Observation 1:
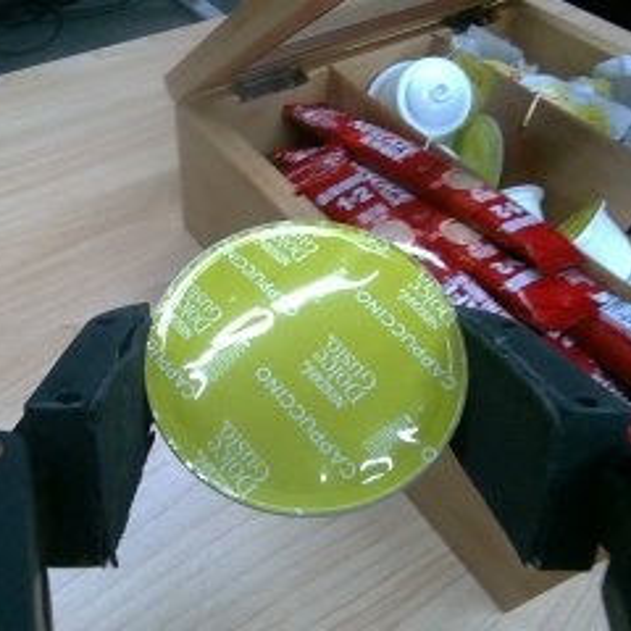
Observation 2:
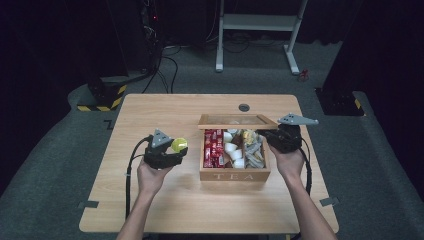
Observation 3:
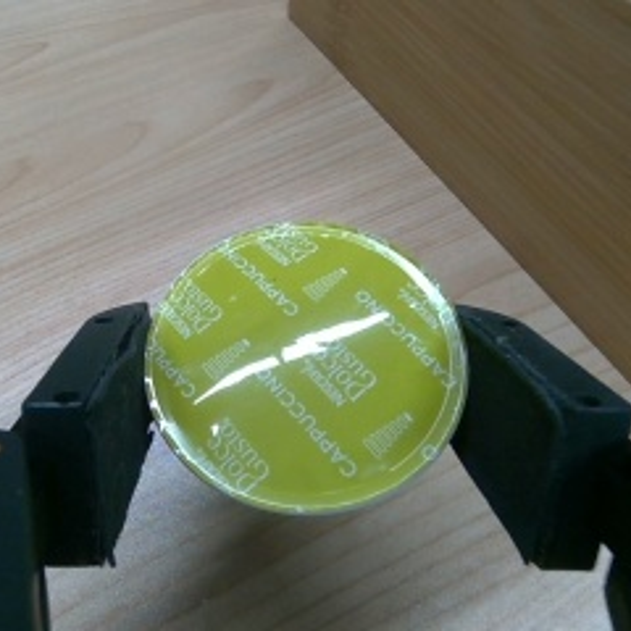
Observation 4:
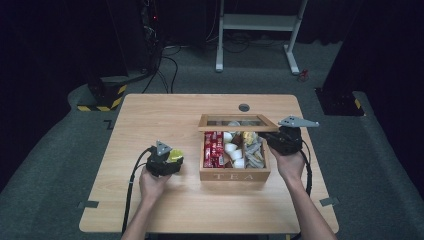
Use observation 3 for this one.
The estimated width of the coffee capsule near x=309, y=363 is 4.6 cm.
